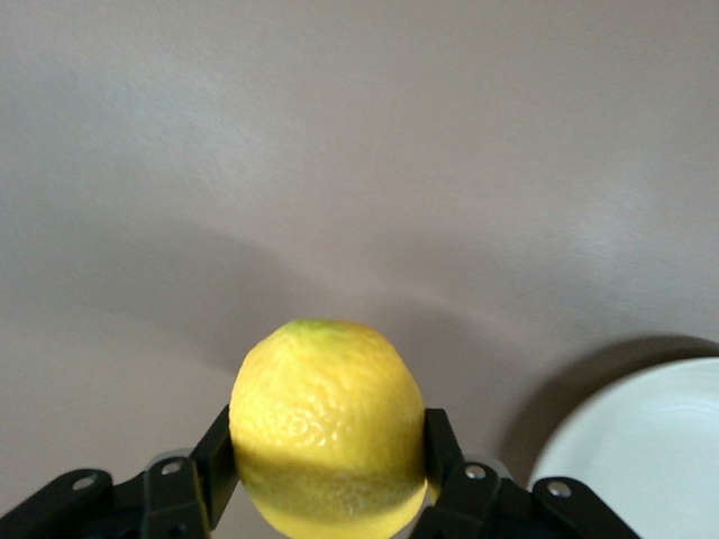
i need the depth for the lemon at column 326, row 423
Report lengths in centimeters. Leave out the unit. 11.8
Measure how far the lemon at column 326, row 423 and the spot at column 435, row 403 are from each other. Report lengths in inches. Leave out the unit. 6.3
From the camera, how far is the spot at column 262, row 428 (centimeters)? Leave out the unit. 12.2
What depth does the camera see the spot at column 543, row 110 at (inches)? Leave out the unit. 9.2
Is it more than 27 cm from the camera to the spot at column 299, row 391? No
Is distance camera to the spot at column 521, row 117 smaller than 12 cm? No
